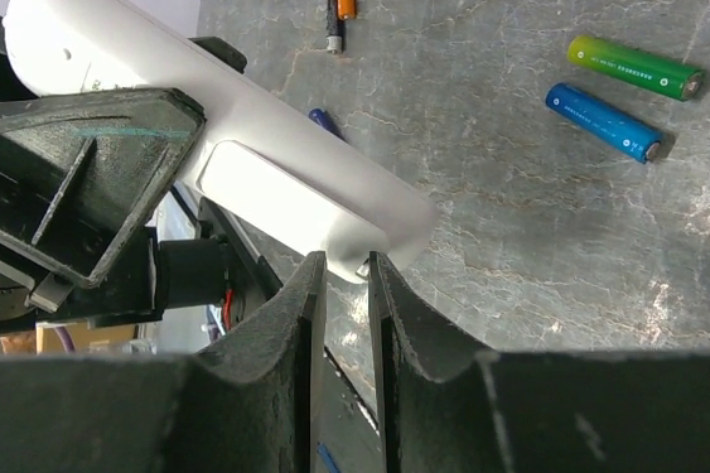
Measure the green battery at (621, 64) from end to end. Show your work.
Actual span ≈ 4.3 cm
Endpoints: (569, 49), (699, 87)
Span in pixels = √((699 - 569)² + (87 - 49)²) = 135 px
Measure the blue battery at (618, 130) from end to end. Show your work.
Actual span ≈ 4.2 cm
Endpoints: (548, 92), (657, 151)
Span in pixels = √((657 - 548)² + (151 - 92)²) = 124 px
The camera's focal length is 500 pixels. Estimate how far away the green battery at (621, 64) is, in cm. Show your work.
Depth = focal length × actual span / span in pixels = 500 × 4.3 / 135 = 15.9 cm
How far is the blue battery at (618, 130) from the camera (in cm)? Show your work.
Depth = focal length × actual span / span in pixels = 500 × 4.2 / 124 = 16.9 cm
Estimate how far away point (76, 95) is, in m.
0.139
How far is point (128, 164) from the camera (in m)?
0.144
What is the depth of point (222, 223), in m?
0.483
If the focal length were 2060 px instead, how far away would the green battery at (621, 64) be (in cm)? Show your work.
Depth = focal length × actual span / span in pixels = 2060 × 4.3 / 135 = 65.6 cm
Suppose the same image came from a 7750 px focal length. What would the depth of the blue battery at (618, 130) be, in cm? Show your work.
Depth = focal length × actual span / span in pixels = 7750 × 4.2 / 124 = 262.5 cm
